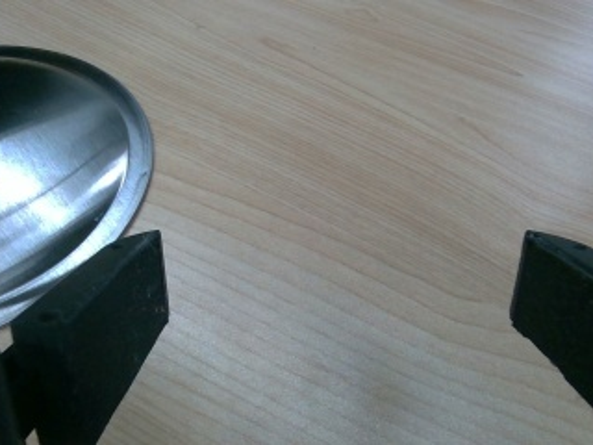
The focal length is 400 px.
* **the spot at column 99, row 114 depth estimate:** 17.8 centimetres.
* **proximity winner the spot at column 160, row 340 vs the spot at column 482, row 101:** The spot at column 160, row 340.
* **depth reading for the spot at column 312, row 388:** 13.0 centimetres.
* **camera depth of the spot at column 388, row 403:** 13.0 centimetres.
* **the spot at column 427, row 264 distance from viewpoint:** 15.8 centimetres.
